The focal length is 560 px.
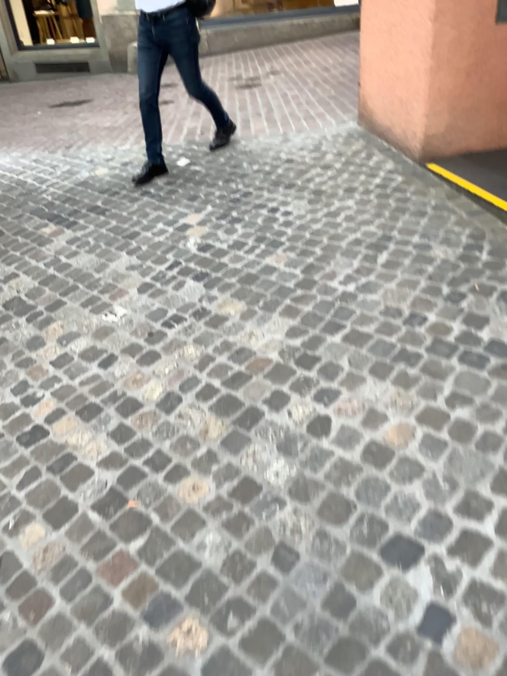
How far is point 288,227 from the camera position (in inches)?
112

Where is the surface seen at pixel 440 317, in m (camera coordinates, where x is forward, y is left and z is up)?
(2.12, -0.71, 0.05)

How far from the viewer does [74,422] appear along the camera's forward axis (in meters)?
2.00

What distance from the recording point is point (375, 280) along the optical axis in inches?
93.7

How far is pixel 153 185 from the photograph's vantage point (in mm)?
3533

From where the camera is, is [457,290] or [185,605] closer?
[185,605]

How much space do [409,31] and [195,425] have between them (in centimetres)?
263

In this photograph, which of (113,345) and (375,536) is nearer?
(375,536)

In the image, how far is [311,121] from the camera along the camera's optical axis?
4098 mm

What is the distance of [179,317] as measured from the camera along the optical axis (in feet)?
7.89

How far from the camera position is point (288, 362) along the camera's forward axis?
2.07 m

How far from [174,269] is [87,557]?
148 centimetres

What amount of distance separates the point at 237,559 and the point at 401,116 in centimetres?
290

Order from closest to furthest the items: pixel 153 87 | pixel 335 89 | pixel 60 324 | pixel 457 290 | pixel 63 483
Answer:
pixel 63 483
pixel 457 290
pixel 60 324
pixel 153 87
pixel 335 89

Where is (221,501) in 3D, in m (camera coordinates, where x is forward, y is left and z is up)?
(1.64, 0.09, -0.50)

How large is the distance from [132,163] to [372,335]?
8.26 ft

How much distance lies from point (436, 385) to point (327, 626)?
2.82ft

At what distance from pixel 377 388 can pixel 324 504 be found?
0.49 m

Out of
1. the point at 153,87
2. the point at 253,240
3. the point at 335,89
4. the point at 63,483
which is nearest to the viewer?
the point at 63,483

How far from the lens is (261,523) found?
1.57m

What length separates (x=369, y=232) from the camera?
8.82ft

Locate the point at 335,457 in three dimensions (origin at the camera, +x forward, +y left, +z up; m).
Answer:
(1.70, -0.25, -0.38)

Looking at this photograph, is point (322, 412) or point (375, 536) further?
point (322, 412)
